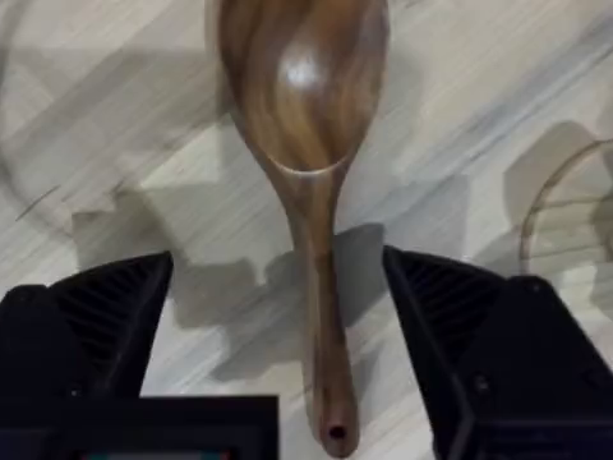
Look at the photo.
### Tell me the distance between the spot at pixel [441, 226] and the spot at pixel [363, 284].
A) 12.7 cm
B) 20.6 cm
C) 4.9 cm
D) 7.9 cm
C

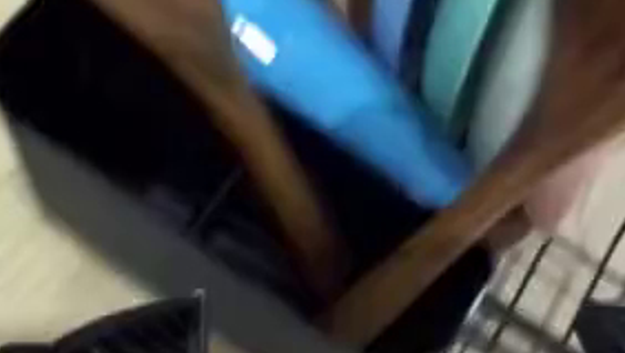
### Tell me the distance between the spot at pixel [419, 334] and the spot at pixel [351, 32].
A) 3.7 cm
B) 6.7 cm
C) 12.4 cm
C

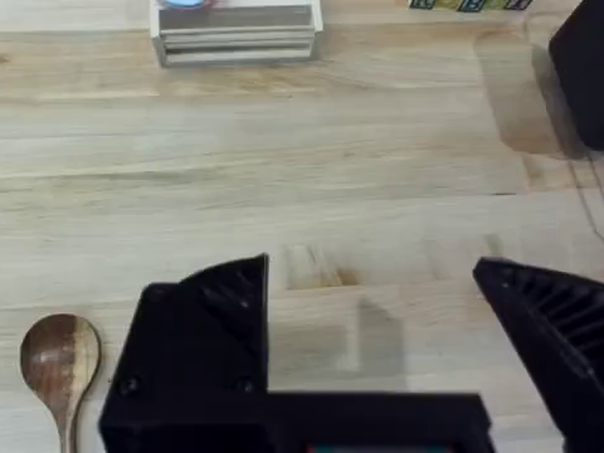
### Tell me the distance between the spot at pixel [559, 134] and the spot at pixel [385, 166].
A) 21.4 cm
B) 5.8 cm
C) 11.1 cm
A

